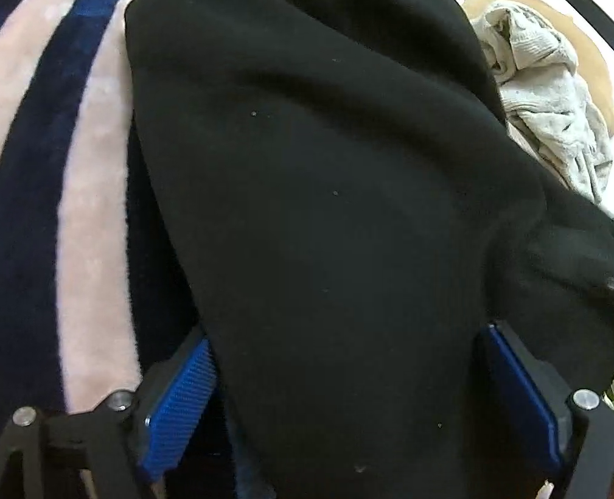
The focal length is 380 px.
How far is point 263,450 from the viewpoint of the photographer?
9.7 cm

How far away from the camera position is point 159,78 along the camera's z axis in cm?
13.8

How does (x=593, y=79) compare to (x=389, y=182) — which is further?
(x=593, y=79)

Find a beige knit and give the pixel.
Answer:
(549, 85)

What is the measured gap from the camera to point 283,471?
0.311 feet

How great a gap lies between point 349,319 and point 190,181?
0.07 metres

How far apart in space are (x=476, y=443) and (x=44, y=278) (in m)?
0.16

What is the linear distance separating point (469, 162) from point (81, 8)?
0.26 metres

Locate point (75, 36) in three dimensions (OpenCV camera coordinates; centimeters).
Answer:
(-14.5, -12.2, 16.4)

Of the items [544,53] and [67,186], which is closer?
[67,186]

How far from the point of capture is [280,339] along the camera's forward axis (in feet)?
0.34

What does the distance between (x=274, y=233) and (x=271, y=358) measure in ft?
0.12

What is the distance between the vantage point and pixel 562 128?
35.7cm

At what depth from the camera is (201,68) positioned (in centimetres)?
13.1

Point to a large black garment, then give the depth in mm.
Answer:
[324, 207], 116 mm

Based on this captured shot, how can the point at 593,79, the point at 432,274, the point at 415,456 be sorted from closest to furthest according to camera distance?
the point at 415,456 < the point at 432,274 < the point at 593,79

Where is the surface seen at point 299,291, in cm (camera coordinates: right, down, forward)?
(-0.2, 1.2, 10.8)

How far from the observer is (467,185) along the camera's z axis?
0.13 m

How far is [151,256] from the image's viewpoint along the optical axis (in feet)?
0.48
